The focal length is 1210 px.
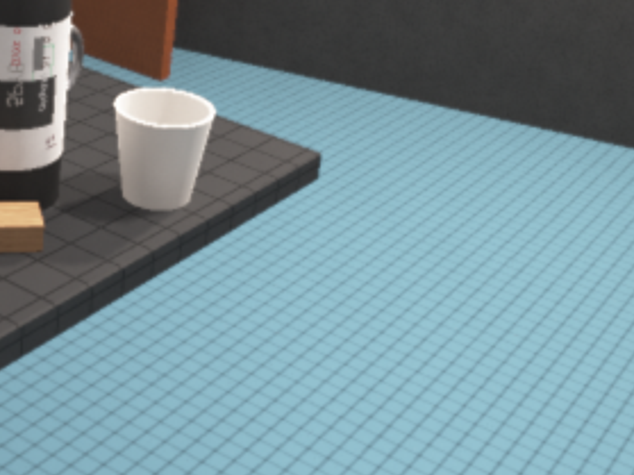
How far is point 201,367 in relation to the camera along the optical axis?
215.7 cm

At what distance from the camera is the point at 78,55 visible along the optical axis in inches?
43.06

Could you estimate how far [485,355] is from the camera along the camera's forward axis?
233.8cm

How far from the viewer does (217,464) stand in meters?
1.930

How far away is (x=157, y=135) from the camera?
92.8 centimetres
